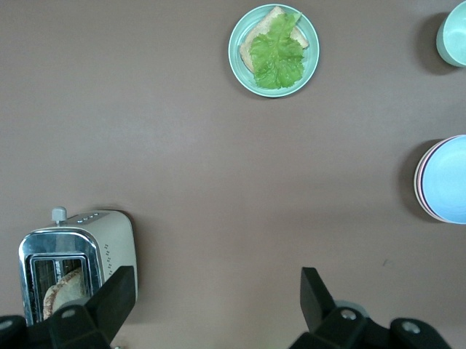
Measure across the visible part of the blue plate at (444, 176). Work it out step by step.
Physical size ≈ 17.0 cm
Edges: (443, 144), (443, 219)
Apparent size = 219 − 144 = 75 px
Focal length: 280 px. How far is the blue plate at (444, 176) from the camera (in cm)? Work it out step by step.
Distance from the camera = focal length × physical size / apparent size = 280 × 17.0 / 75 = 63.5 cm
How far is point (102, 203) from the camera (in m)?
0.681
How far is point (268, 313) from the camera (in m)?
0.697
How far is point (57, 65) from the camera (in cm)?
65.4
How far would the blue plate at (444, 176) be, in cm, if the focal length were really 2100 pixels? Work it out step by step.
Distance from the camera = focal length × physical size / apparent size = 2100 × 17.0 / 75 = 476.0 cm
